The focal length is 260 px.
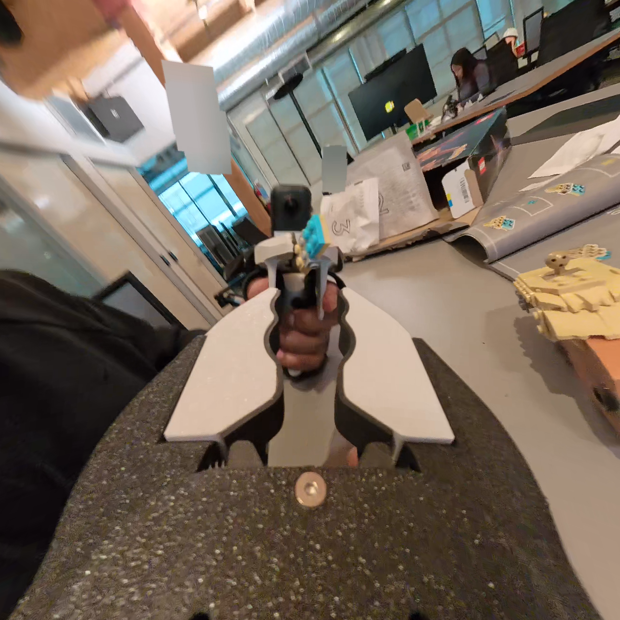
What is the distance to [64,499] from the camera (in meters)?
0.168

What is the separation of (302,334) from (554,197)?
0.261 m

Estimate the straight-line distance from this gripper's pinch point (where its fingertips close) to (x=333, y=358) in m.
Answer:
0.158

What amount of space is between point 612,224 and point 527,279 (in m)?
0.140

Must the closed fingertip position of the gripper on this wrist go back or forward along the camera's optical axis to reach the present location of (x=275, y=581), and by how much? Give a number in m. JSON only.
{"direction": "back", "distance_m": 0.105}

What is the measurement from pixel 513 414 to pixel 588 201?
0.212 m

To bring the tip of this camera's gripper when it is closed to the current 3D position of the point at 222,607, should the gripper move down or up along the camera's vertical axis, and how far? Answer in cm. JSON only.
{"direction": "down", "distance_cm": 5.2}

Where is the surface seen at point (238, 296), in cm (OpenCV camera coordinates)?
(-17.4, -3.2, 63.0)

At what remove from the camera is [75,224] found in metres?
2.281

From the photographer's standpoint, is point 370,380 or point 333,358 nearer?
point 370,380

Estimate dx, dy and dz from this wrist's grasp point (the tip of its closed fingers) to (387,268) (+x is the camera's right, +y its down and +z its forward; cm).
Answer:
(11.7, -5.2, 24.7)

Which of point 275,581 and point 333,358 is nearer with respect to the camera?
point 275,581

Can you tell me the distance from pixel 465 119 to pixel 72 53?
349.4cm

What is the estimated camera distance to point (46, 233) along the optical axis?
6.425 ft

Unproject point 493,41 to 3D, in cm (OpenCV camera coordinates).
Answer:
(289.2, -422.9, 409.7)

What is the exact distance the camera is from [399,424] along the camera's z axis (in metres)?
0.066

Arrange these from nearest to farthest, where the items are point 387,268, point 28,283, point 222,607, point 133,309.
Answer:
1. point 222,607
2. point 28,283
3. point 387,268
4. point 133,309

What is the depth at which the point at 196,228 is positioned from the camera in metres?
4.790

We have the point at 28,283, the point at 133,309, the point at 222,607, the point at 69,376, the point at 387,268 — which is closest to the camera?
the point at 222,607

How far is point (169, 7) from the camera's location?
3.105m

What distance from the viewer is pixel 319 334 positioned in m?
0.245

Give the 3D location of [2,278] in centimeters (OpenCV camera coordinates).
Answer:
(-30.7, -3.2, 26.0)

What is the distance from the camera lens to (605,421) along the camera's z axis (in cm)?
12.6

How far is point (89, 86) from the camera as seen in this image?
3216 mm

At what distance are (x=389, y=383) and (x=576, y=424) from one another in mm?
129

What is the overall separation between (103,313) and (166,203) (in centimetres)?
510.2
